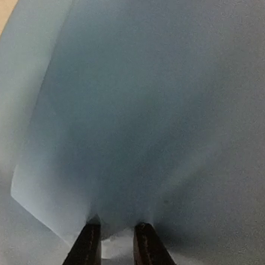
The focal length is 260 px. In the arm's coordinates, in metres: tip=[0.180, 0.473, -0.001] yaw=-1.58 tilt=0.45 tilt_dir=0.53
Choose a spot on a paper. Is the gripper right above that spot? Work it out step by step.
Paper: pixel (197, 75)
Where the gripper would land: (122, 234)
Error right in the picture ≈ 0.025 m
Error up in the picture ≈ 0.061 m
Picture right, in the arm's axes = (cos(yaw), sin(yaw)) = (cos(-1.58), sin(-1.58)) = (-0.009, -1.000)
Picture up, in the arm's axes = (-sin(yaw), cos(yaw)) = (1.000, -0.009)
Move = error right × picture right + error up × picture up = 0.025 × (-0.009, -1.000) + 0.061 × (1.000, -0.009) = (0.061, -0.026) m
Goal = tip + move = (0.180, 0.473) + (0.061, -0.026) = (0.241, 0.447) m
Distance to move = √(0.061² + (-0.026)²) = 0.066 m
Lined up (within 0.02 m)? 0.066 ≥ 0.02, so no
